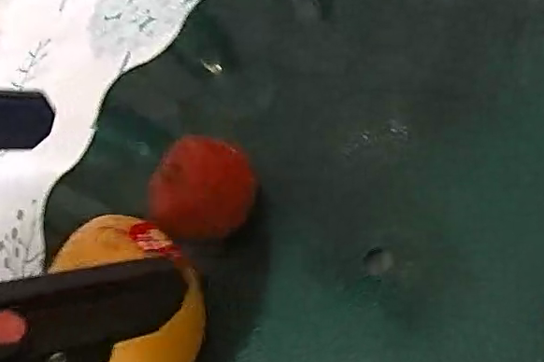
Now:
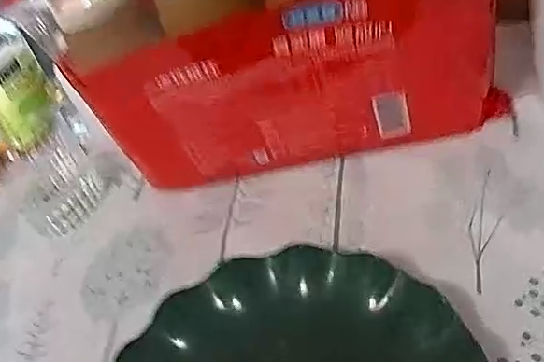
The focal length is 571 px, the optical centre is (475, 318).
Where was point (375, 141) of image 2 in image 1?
out of view
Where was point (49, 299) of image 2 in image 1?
[47, 36]
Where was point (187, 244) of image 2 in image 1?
out of view
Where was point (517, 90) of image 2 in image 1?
out of view
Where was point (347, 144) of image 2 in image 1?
out of view
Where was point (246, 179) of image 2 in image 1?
out of view
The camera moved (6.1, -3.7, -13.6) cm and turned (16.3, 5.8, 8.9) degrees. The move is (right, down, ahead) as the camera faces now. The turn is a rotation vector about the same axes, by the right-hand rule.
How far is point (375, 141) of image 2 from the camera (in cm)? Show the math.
Match in image 1: out of view, so can't triangulate
Depth: about 39.5 cm
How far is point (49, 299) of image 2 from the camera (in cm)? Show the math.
Match in image 1: (47, 36)
Lens distortion: too large to triangulate
Depth: about 36.1 cm
